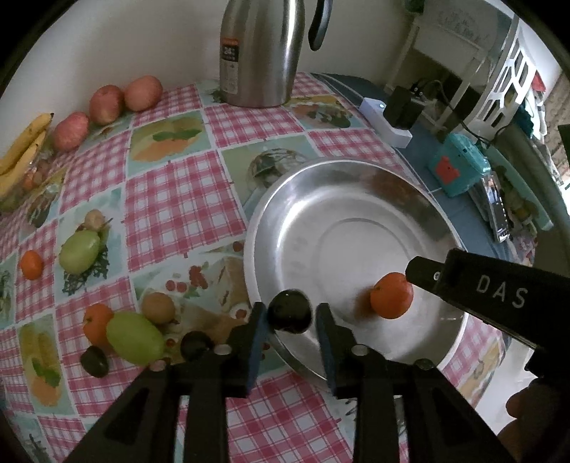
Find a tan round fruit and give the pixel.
(159,308)

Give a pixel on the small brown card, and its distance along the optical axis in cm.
There isn't a small brown card in this view.

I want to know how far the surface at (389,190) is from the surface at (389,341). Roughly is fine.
17 cm.

